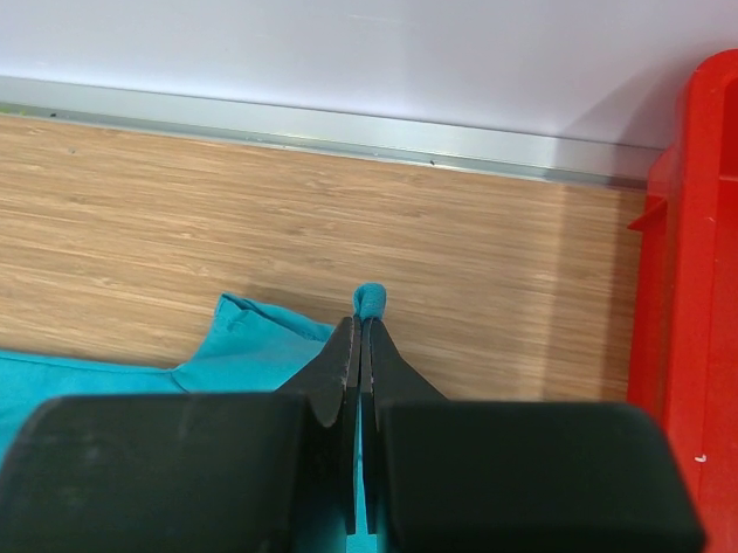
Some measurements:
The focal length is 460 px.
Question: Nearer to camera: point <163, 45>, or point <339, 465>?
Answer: point <339, 465>

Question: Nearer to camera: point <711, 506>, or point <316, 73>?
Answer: point <711, 506>

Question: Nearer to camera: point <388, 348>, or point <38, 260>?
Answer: point <388, 348>

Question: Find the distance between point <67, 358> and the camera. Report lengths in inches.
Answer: 11

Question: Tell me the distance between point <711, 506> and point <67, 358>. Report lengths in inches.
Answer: 14

